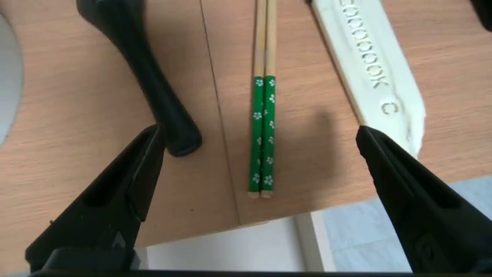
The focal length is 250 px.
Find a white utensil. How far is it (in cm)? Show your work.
Location: (369, 69)
Endpoints: (344, 87), (406, 61)
Size in pixels = sqrt((406 - 344)**2 + (87 - 61)**2) = 67 px
True size ~ 4.5 cm
Distance = focal length * true size / size in pixels = 250 * 4.5 / 67 = 16.8 cm
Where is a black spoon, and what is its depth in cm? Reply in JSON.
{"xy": [150, 69], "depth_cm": 16.3}
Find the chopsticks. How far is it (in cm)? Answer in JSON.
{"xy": [264, 115], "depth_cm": 15.9}
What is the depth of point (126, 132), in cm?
15.9
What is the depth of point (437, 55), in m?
0.176
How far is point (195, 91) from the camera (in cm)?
16.7
